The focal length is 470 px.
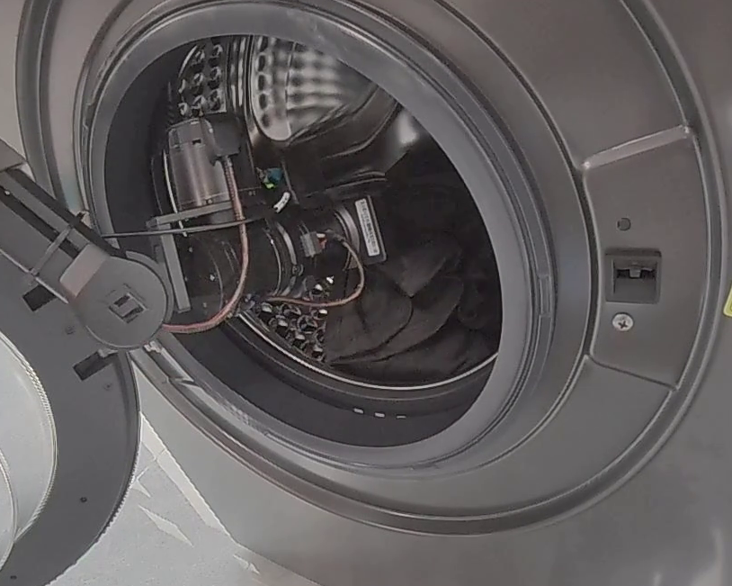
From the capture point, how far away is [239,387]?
0.385 m

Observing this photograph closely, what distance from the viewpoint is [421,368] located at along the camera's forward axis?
0.397m

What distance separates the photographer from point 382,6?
0.549ft

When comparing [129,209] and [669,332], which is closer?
[669,332]

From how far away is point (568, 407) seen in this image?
22.4cm

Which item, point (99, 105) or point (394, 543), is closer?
point (99, 105)

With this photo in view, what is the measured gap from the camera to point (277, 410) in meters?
0.380

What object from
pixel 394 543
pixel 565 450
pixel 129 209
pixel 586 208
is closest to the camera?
pixel 586 208

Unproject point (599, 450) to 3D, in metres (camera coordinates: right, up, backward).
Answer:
(0.123, -0.075, -0.226)

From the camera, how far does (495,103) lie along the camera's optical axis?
172 millimetres

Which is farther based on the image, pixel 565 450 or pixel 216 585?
pixel 216 585

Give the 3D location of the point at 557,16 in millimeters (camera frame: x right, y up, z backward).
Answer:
(64, 90, -143)

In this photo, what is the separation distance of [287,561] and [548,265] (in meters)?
0.541

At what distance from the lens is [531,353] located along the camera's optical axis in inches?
8.60

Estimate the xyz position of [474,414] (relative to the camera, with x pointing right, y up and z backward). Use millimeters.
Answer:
(62, -66, -257)

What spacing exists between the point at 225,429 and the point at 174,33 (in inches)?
13.52

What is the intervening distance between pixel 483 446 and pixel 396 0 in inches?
8.95

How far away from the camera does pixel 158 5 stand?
200 millimetres

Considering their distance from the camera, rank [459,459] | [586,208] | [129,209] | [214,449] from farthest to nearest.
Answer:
1. [214,449]
2. [129,209]
3. [459,459]
4. [586,208]

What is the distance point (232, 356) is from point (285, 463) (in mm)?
109

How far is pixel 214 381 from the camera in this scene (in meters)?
0.382

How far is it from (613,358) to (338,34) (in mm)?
174

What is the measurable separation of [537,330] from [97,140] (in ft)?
0.912
